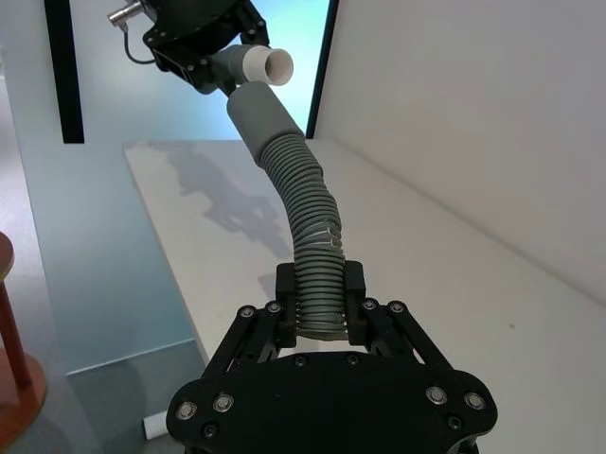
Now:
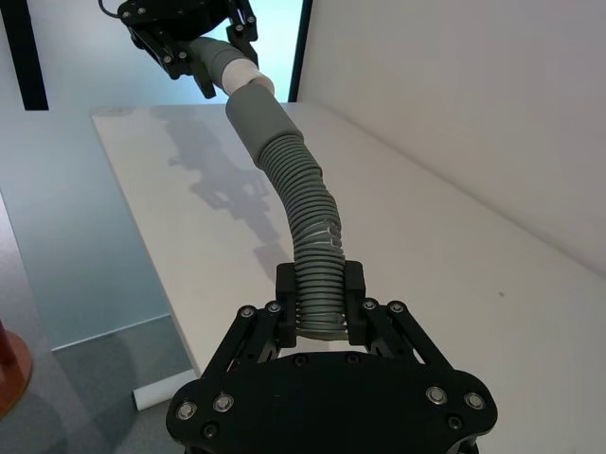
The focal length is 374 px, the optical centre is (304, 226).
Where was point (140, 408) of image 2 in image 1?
[149, 436]
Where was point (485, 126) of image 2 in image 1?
[492, 163]
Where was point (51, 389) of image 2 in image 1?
[63, 413]
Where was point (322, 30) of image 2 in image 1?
[338, 74]
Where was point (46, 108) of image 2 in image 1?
[83, 141]
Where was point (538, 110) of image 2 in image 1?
[542, 148]
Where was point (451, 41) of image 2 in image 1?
[458, 85]
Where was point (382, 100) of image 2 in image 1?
[394, 138]
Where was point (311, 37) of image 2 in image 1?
[327, 80]
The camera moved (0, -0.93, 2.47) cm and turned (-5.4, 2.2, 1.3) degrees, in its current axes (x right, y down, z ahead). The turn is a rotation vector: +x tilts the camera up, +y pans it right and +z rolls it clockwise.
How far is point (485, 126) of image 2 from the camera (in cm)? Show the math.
Same point in image 1: (492, 163)
Lens distortion: small
Without the rotation = (492, 163) rotated by (5.4, -2.2, -1.3) degrees = (476, 123)
Parallax in x = 476 - 485 = -9 px, too small to triangulate
Depth ~ 52.8 cm
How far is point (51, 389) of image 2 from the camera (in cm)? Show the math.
Same point in image 1: (63, 413)
Lens distortion: small
Without the rotation = (63, 413) rotated by (5.4, -2.2, -1.3) degrees = (57, 380)
Parallax in y = 380 - 389 = -9 px, too small to triangulate
Depth ~ 92.7 cm
